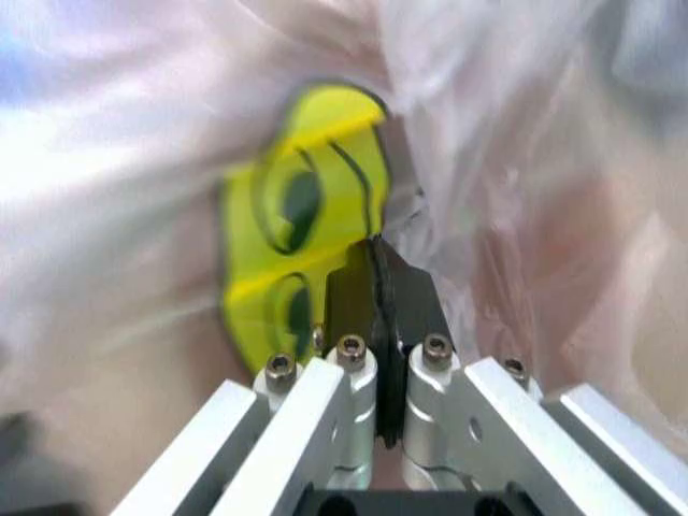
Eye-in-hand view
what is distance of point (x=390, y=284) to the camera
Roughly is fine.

11 centimeters

